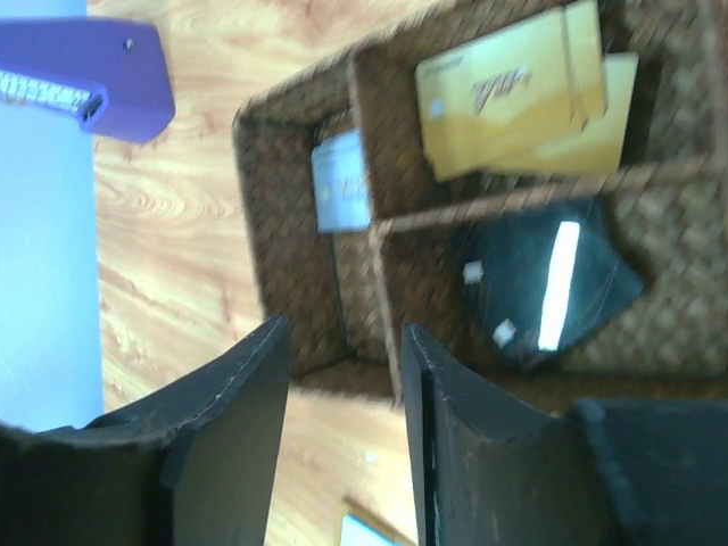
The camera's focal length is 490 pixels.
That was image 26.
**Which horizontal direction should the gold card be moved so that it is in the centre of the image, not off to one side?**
left

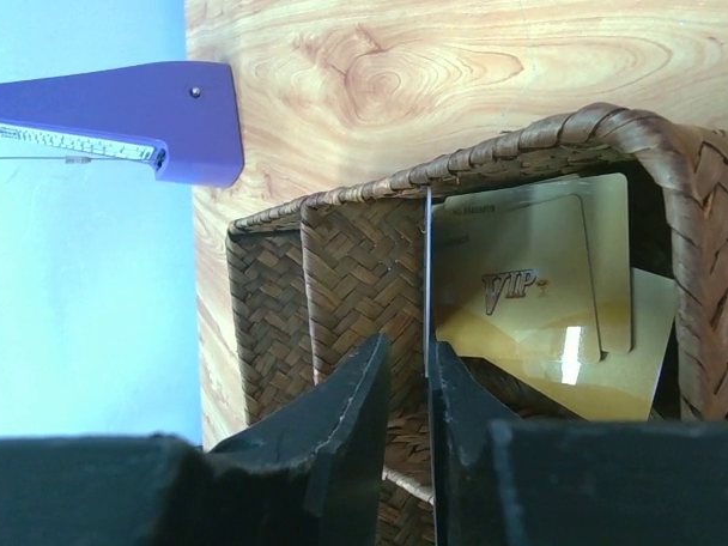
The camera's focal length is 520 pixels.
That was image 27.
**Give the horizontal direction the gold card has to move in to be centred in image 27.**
left

